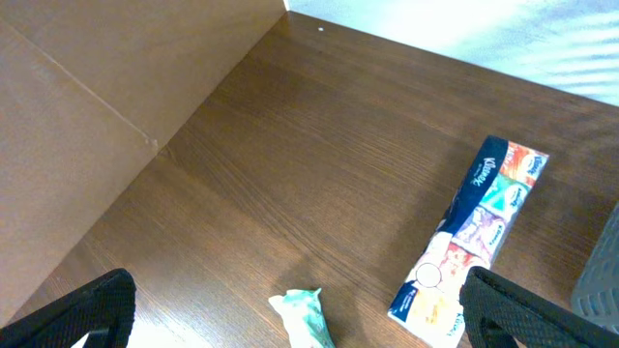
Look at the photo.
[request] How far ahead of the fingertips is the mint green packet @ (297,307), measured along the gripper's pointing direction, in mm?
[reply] 197
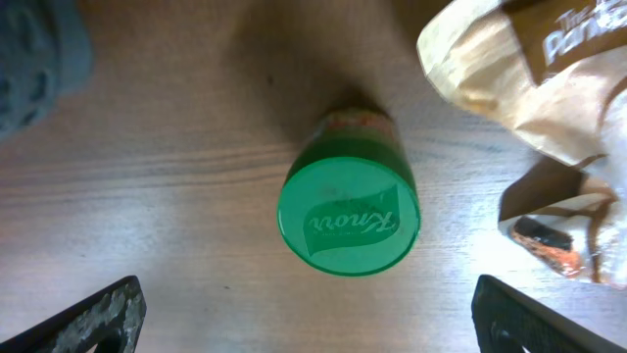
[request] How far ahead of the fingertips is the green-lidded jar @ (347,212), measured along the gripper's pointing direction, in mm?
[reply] 52
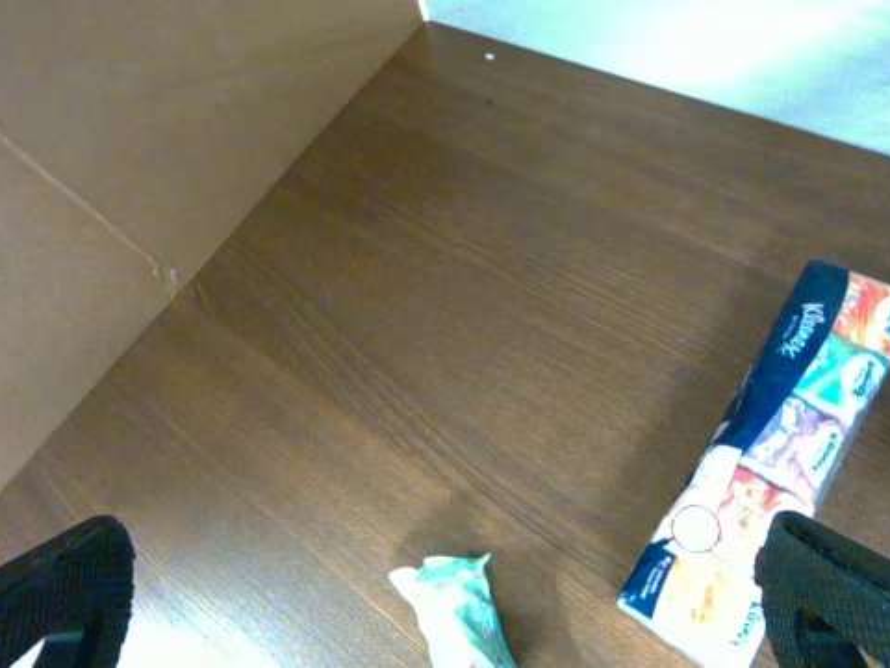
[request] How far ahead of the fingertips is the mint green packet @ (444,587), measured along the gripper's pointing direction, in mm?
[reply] 198
